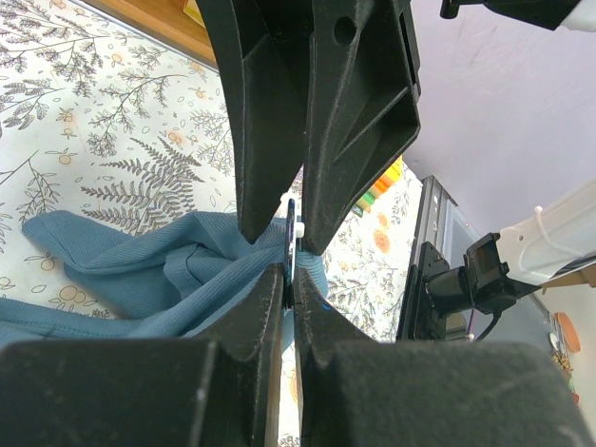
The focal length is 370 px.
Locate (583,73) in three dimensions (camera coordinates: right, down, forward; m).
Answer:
(0.432, -0.226, 0.568)

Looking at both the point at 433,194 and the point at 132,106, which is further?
the point at 433,194

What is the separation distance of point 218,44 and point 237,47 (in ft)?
0.036

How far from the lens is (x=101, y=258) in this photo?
248 millimetres

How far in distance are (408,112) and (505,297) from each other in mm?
387

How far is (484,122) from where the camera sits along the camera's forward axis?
66.6 cm

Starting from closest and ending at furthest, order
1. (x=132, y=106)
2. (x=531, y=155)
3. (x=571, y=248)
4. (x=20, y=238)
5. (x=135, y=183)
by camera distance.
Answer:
(x=20, y=238) < (x=135, y=183) < (x=132, y=106) < (x=571, y=248) < (x=531, y=155)

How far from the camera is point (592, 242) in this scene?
1.264ft

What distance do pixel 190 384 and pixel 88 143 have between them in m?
0.331

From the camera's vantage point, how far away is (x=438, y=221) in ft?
2.329

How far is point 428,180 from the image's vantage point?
76.0 centimetres

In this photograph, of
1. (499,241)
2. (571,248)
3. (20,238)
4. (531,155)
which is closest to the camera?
(20,238)

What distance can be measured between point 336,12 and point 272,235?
9.7 cm

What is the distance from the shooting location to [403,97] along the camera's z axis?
16.3cm

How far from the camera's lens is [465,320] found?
611 millimetres

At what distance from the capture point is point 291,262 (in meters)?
0.140

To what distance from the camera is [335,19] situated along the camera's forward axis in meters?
0.126

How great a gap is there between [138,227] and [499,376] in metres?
0.315

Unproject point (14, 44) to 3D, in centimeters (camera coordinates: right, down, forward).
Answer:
(-23.3, -14.7, 30.2)

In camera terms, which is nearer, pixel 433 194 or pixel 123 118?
pixel 123 118

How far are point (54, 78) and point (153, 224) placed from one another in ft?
0.493

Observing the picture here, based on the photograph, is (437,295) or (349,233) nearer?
(349,233)

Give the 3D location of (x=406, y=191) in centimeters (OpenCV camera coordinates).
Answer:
(19.4, -5.7, 67.1)
